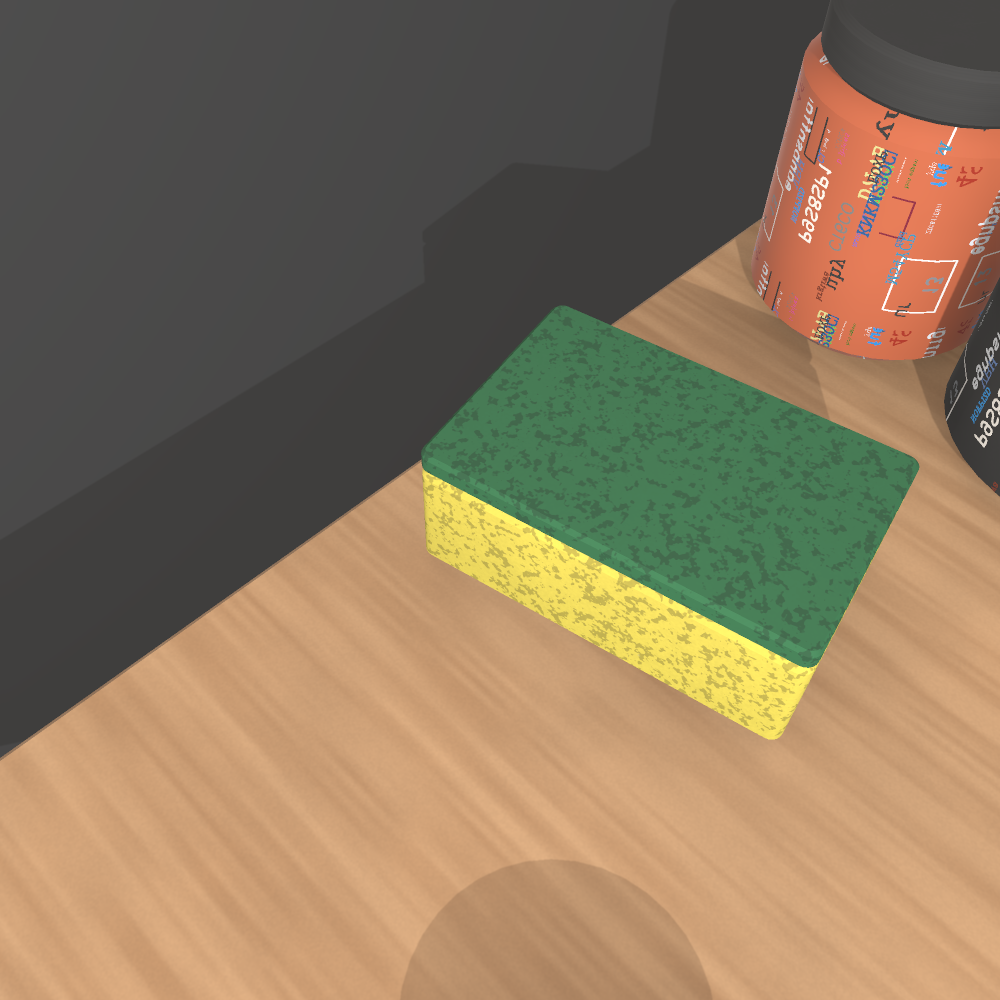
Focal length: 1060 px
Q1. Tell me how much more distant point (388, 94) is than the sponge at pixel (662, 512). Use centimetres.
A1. Close to 14.7 cm.

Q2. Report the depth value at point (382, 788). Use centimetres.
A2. Approximately 23.5 cm.

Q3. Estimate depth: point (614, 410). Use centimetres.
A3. Somewhere near 25.4 cm.

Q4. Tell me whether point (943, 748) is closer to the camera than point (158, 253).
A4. yes

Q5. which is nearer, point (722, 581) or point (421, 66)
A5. The closer one is point (722, 581).

